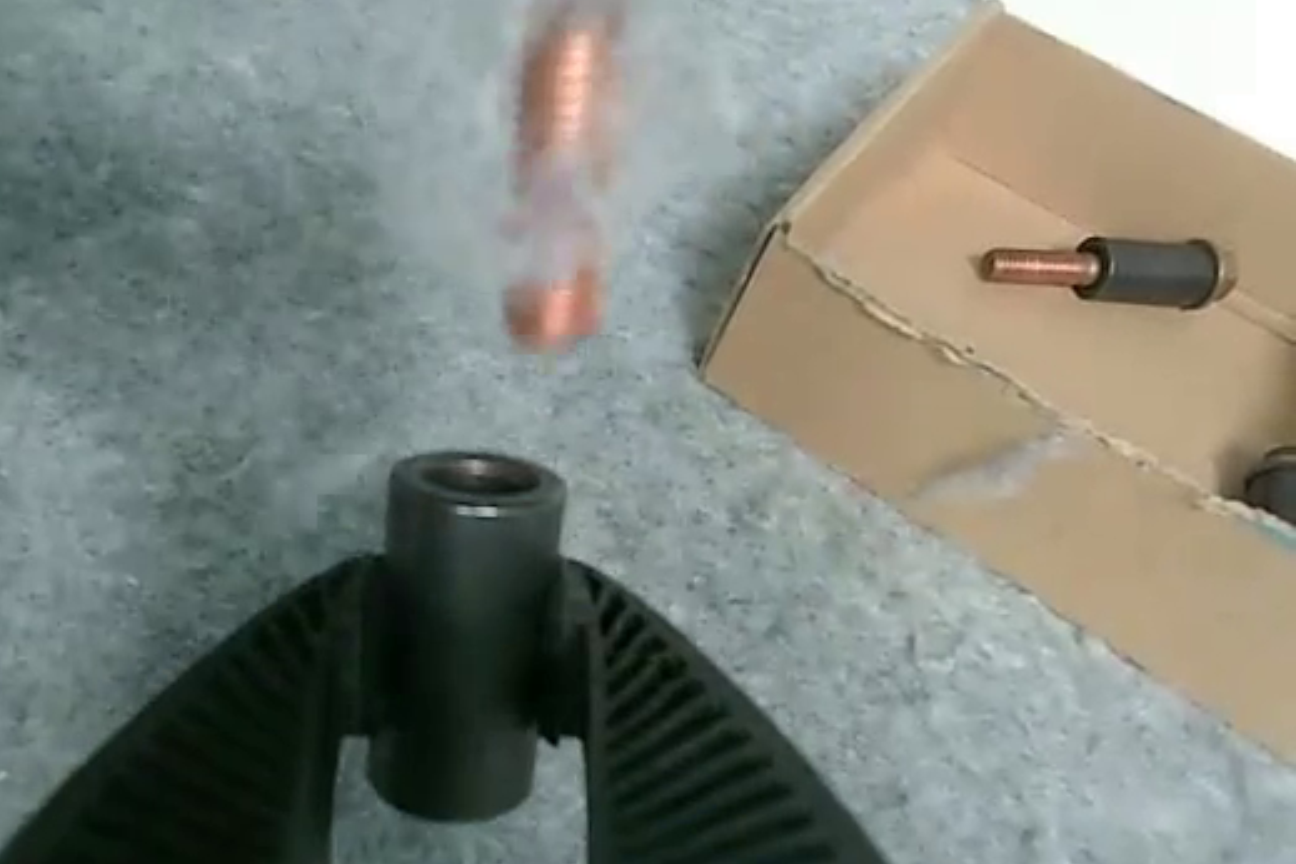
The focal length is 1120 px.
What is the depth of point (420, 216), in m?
0.29
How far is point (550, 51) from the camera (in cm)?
10.1
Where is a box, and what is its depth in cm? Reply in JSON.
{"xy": [897, 398], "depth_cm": 24.0}
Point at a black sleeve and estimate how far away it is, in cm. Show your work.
Location: (470, 613)
Opposite edges: (456, 822), (469, 453)
Size in pixels = sqrt((469 - 456)^2 + (822 - 453)^2) = 369 px
Actual size: about 3.9 cm
Distance from the camera = focal length * actual size / size in pixels = 1120 * 3.9 / 369 = 11.8 cm
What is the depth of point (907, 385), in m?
0.24
